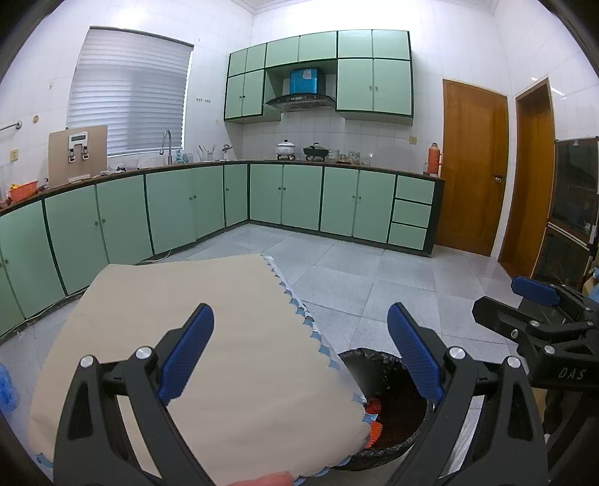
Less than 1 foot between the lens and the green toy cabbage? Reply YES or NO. I can't find the green toy cabbage in this picture.
depth from camera for the spot at [260, 221]
I need it in feet. Reply in plain English. The image puts the spot at [260, 221] at a depth of 9.0 feet.
Locate the bin and estimate the distance from the camera (feet). [378, 364], 1.9 feet
Give me the depth of the spot at [158, 157]. I need it in feet. Reply in plain English. The estimated depth of the spot at [158, 157] from the camera is 5.6 feet.
